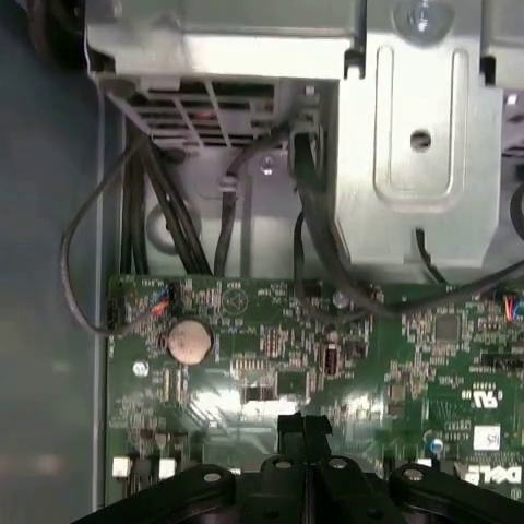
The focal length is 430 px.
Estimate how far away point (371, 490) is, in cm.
9.6
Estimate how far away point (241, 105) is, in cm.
15.3
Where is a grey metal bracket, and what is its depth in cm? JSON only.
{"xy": [416, 143], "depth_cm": 12.6}
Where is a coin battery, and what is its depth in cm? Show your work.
Position in the image: (189, 342)
Edge pixels: (171, 328), (207, 354)
Size in pixels = √((207 - 171)² + (354 - 328)²) = 44 px
Real size ≈ 2.0 cm
Distance = focal length · real size / size in pixels = 430 · 2.0 / 44 = 19.5 cm
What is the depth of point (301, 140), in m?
0.146
